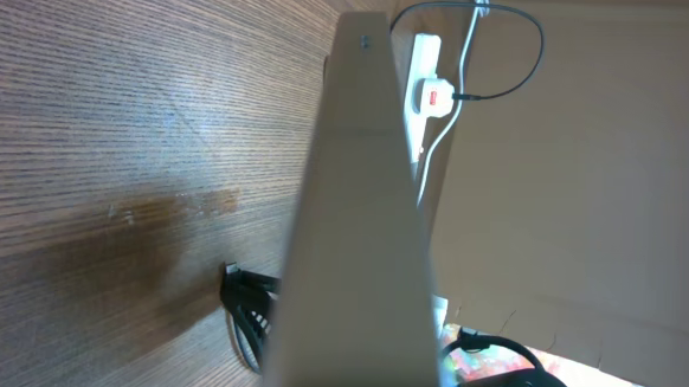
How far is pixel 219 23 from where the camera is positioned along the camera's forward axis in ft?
0.70

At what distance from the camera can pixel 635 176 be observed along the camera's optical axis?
2.528 ft

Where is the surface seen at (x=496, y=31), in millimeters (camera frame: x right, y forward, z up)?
(352, 878, 375)

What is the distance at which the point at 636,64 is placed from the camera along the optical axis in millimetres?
762

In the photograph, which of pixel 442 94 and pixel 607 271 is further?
pixel 607 271

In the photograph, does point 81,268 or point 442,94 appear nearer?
point 81,268

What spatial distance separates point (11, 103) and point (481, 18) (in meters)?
0.95

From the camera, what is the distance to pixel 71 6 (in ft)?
0.49

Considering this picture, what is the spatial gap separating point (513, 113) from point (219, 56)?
0.81m

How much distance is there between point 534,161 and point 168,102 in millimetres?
843

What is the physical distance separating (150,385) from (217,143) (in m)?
0.15

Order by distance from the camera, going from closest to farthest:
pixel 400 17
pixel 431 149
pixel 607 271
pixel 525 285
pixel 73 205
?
pixel 73 205 → pixel 400 17 → pixel 431 149 → pixel 607 271 → pixel 525 285

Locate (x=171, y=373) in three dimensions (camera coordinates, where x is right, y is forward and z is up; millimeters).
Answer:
(-108, 240, -113)

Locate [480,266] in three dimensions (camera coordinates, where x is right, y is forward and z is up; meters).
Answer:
(0.336, 0.933, -0.182)

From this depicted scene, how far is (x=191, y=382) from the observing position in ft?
0.20

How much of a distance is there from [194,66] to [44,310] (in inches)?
5.22

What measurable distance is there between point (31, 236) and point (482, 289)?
93.6cm

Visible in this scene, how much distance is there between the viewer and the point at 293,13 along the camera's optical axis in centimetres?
26.9

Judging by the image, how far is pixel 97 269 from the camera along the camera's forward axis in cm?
18.1

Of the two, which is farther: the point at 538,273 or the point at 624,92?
the point at 538,273

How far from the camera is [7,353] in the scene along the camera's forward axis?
15.6 cm

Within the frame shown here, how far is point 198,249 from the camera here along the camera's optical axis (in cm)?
23.8

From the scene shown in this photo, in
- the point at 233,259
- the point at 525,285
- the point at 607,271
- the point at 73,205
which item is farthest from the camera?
the point at 525,285
